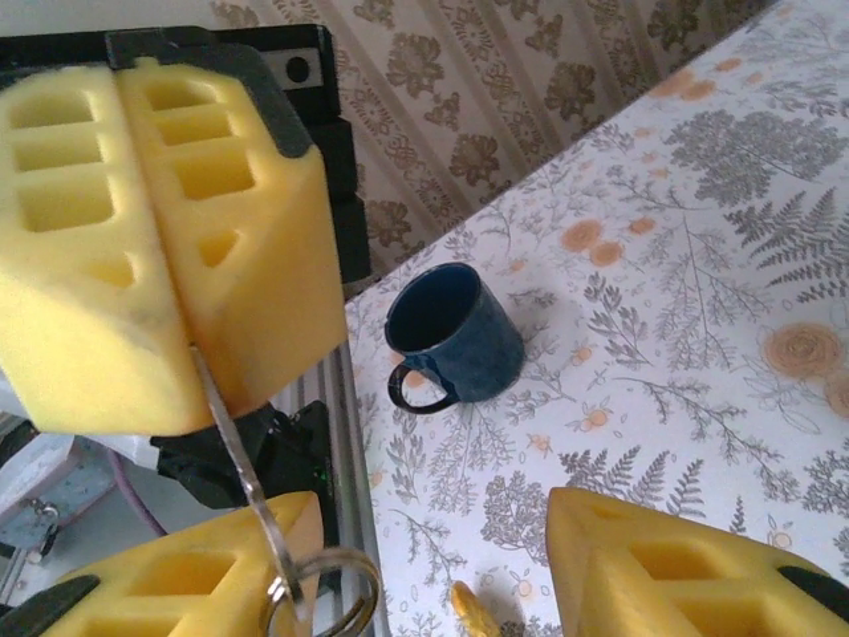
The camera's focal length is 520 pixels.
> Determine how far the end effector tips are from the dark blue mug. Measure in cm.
27.7 cm
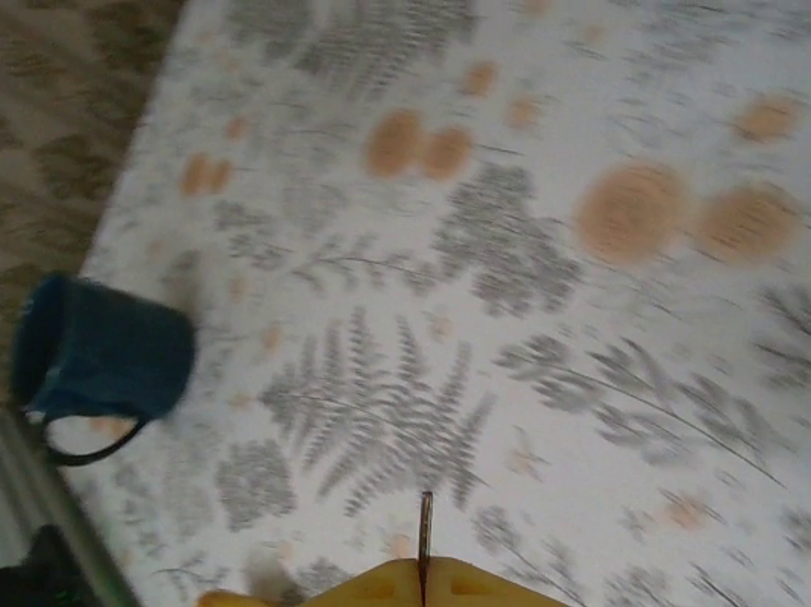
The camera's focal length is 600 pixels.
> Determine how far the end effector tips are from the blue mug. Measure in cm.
31.9 cm
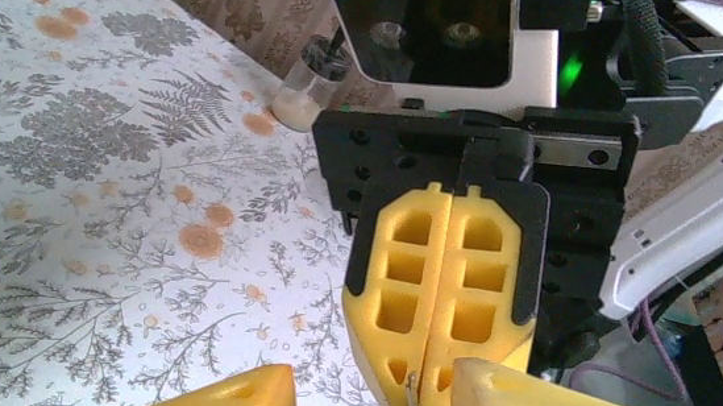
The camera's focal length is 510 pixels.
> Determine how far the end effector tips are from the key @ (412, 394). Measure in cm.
3.2 cm
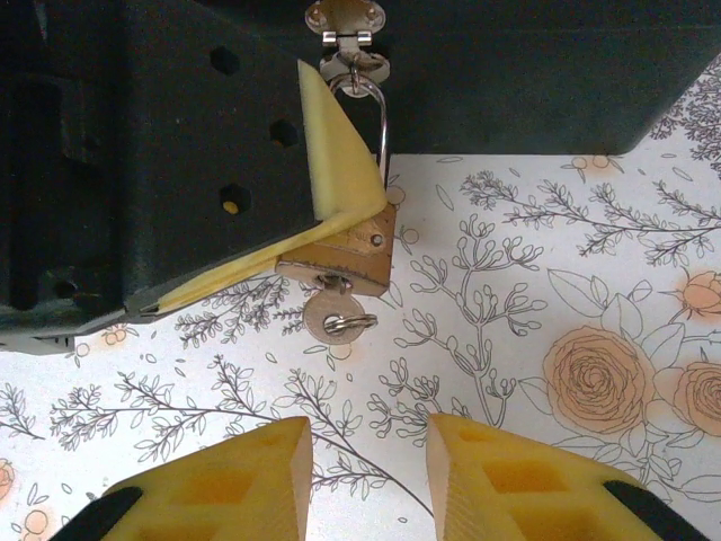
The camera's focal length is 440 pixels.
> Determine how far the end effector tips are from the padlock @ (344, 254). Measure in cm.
4.4 cm
